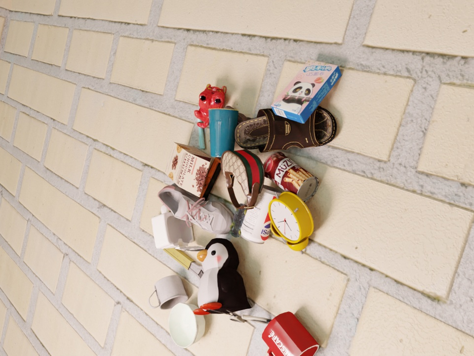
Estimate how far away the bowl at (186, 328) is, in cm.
123.6
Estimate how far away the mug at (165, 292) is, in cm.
127.8
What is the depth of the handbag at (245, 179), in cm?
109.2
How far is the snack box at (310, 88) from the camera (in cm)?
102.0
